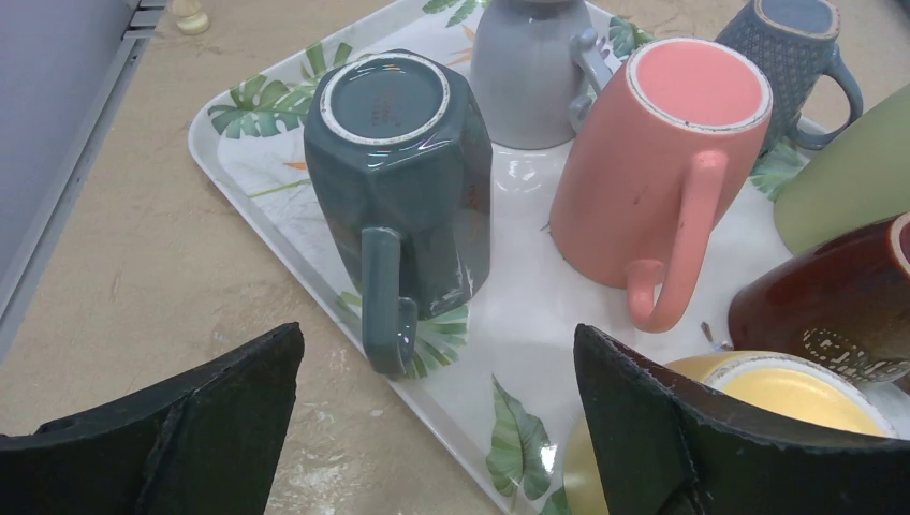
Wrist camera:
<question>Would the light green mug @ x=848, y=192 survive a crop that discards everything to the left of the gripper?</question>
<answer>Yes.</answer>
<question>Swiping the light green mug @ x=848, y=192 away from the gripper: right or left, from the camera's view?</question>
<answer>Right.</answer>
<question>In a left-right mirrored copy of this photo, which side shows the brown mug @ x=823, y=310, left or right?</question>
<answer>Left.</answer>
